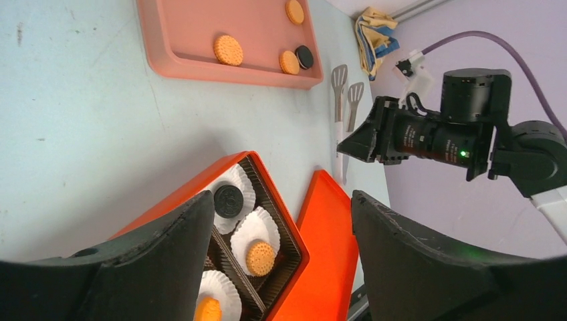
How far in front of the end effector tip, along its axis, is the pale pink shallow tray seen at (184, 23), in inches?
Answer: 12.1 in
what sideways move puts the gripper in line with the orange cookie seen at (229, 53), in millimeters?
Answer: 78 mm to the left
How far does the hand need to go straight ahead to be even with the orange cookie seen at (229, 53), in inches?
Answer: 12.1 in
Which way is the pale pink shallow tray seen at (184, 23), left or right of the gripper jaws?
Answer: left
